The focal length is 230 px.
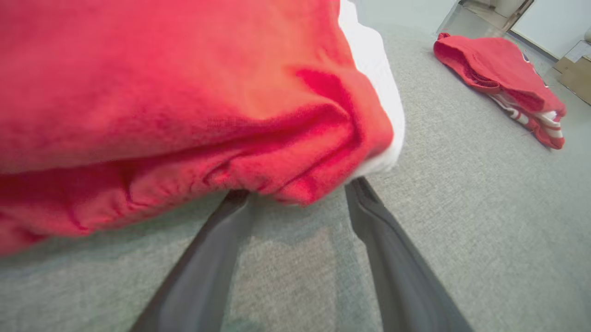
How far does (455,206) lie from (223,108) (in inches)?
5.93

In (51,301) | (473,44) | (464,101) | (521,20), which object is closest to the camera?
(51,301)

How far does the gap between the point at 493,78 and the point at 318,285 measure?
1.056 feet

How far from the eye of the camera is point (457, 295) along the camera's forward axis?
0.349 ft

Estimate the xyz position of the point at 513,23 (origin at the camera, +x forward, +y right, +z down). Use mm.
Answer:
(3376, 3464, -2148)

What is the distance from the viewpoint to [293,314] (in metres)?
0.08

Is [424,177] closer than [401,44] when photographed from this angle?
Yes

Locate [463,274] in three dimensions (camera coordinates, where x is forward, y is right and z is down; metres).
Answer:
(0.114, 0.087, 0.060)

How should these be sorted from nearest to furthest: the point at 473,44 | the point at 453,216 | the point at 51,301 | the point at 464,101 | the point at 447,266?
the point at 51,301, the point at 447,266, the point at 453,216, the point at 464,101, the point at 473,44

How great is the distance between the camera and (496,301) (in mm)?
111

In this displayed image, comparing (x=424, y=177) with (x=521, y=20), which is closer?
(x=424, y=177)

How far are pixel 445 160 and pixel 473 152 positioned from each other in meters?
0.04

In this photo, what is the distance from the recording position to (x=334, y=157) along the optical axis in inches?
2.85

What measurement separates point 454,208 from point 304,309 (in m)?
0.11

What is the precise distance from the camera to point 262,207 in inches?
4.07

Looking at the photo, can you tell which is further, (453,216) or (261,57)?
(453,216)

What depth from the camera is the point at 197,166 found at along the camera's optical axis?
0.07 meters

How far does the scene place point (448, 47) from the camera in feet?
0.98

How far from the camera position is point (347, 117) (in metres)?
0.07

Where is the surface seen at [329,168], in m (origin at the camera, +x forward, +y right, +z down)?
(0.072, 0.011, 0.003)

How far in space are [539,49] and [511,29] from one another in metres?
0.56

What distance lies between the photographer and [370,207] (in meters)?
0.08
